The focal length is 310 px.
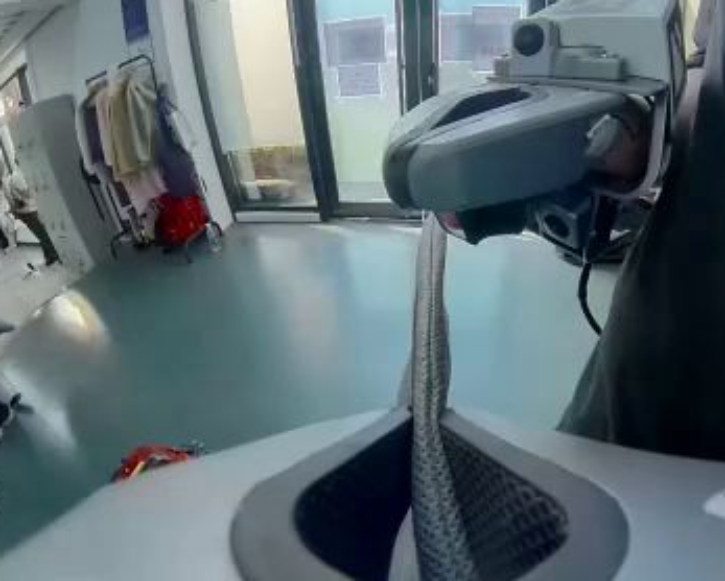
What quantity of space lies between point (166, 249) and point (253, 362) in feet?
5.563

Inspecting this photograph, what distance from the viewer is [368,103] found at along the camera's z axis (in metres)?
1.991

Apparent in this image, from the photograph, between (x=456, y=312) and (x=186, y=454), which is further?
(x=456, y=312)

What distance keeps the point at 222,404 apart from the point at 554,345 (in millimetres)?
1617

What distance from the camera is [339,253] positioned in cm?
223.1

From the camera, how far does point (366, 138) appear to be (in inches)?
85.30

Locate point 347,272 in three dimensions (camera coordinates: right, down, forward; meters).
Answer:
(-0.097, -0.115, 2.059)

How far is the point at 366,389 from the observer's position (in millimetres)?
1404

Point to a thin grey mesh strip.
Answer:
(427,354)

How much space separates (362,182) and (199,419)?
1.927m

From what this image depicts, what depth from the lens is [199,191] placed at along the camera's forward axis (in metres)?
2.334

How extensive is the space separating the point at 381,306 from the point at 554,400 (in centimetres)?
101.3

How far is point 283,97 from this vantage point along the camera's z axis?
6.964ft

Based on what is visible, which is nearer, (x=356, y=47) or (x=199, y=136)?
(x=356, y=47)

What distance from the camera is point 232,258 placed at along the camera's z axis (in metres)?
2.377

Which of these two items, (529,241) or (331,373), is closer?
(331,373)

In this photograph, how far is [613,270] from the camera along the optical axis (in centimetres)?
164.3

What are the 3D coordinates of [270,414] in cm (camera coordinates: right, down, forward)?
(-41.1, 54.8, 136.9)
